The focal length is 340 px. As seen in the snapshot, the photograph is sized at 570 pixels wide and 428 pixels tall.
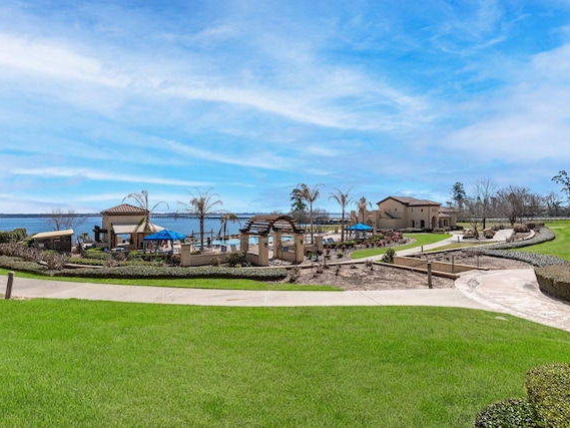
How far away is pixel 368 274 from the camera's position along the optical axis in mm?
16842

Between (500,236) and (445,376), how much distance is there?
41342mm

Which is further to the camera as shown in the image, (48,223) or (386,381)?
(48,223)

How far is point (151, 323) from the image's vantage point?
25.1 ft

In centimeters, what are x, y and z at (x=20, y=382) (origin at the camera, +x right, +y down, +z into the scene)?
(-361, 230, 460)

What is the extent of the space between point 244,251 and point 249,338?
59.8ft

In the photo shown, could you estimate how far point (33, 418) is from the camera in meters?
3.83

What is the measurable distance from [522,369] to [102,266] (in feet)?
62.1

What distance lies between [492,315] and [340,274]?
8161 mm

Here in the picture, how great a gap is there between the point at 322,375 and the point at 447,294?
27.8 feet

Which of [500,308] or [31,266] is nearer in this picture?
[500,308]

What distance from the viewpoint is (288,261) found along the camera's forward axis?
2427cm

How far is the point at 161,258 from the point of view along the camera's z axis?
934 inches

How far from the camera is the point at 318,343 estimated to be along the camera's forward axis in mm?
6419

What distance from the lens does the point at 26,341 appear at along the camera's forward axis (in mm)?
6200

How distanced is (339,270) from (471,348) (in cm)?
1132

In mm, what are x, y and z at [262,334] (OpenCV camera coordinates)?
(-448, 2427, 6895)

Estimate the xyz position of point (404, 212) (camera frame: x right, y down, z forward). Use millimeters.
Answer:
(19714, -94, 57367)

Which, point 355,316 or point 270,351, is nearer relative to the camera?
point 270,351

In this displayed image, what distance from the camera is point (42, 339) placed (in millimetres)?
6352

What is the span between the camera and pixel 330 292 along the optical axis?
1218 cm

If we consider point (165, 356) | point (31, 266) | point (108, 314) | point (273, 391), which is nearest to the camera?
point (273, 391)

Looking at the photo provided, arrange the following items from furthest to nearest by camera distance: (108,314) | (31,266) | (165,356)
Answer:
(31,266) > (108,314) > (165,356)
